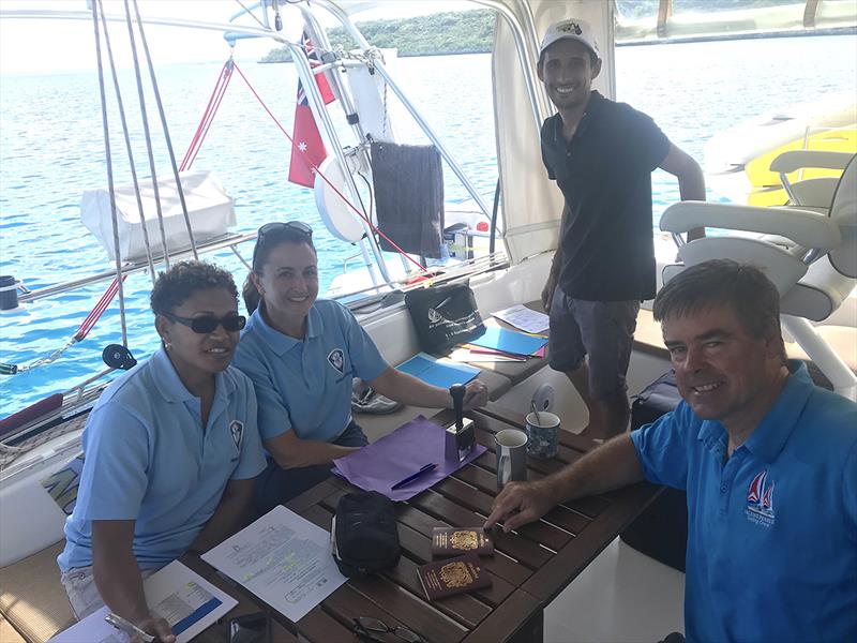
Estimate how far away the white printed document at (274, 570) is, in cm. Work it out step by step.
Opposite edges: (201, 556), (346, 579)
Real span ≈ 28.2 cm
Span in the image = √((346 − 201)² + (579 − 556)²) = 147 px
Focal length ≈ 620 px
Depth = focal length × real span / span in the image = 620 × 28.2 / 147 = 118.9 cm
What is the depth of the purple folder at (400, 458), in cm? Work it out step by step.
Opposite edges: (334, 471), (485, 448)
Real span ≈ 37.7 cm
Span in the image = √((485 − 334)² + (471 − 448)²) = 153 px
Depth = focal length × real span / span in the image = 620 × 37.7 / 153 = 152.8 cm
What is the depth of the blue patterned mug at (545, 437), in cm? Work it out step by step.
Opposite edges: (542, 410), (542, 458)
Real span ≈ 11.7 cm
Span in the image = 458 − 410 = 48 px
Depth = focal length × real span / span in the image = 620 × 11.7 / 48 = 151.1 cm
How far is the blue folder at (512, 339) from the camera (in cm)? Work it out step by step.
Opposite edges: (468, 343), (547, 340)
Real span ≈ 38.0 cm
Span in the image = √((547 − 468)² + (343 − 340)²) = 79 px
Depth = focal length × real span / span in the image = 620 × 38.0 / 79 = 298.2 cm
